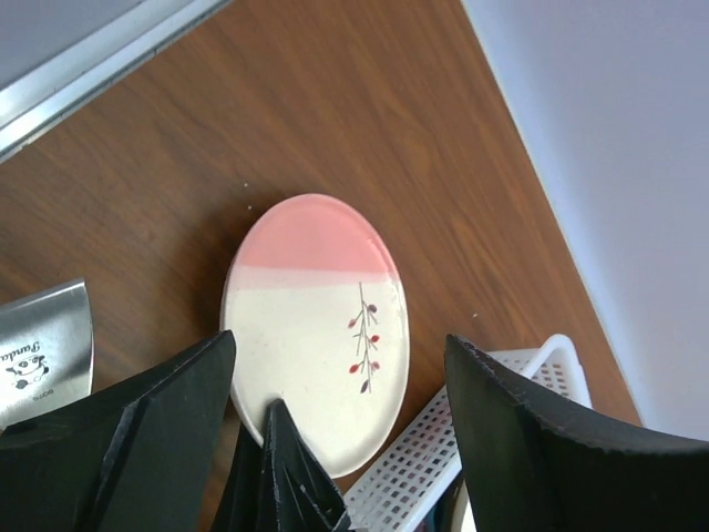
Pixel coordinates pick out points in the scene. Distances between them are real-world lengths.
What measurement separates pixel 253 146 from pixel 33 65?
5.32 inches

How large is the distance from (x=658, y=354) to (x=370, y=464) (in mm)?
606

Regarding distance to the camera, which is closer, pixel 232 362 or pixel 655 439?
pixel 655 439

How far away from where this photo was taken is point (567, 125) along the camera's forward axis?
525 mm

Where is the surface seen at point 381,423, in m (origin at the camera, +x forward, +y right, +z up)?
(0.358, 0.017, -0.128)

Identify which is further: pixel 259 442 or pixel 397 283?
pixel 397 283

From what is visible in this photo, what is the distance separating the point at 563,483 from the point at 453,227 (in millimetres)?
423

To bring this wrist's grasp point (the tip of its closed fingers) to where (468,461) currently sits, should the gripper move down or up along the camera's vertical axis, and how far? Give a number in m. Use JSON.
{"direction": "down", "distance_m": 0.026}

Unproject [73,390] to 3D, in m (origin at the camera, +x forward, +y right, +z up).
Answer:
(0.262, -0.177, -0.074)

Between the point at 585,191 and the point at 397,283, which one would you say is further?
the point at 585,191

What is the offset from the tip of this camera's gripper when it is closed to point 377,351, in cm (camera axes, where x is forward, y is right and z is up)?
(22.9, 2.2, -4.7)

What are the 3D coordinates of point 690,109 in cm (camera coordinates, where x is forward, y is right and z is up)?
(43.2, 33.3, 16.2)

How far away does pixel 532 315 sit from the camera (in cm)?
58.5

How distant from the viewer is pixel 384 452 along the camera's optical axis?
0.420 meters

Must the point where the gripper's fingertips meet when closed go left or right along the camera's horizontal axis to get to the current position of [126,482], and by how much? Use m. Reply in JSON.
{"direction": "left", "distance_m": 0.035}

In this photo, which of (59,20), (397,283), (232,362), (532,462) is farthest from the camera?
(397,283)

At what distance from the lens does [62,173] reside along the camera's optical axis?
255mm

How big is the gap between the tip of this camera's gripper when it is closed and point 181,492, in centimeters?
6.5

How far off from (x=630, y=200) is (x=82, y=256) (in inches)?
23.48

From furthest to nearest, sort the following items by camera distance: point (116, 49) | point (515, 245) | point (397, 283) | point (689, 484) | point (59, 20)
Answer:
point (515, 245)
point (397, 283)
point (116, 49)
point (59, 20)
point (689, 484)

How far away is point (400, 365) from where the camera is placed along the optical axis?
0.391 metres

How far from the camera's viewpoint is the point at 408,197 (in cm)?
42.6

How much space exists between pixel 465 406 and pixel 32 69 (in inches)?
11.49

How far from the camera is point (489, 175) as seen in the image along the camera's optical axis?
19.76 inches

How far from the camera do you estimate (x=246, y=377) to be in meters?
0.260

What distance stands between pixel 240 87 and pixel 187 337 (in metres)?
0.186

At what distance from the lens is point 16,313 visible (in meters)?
0.245
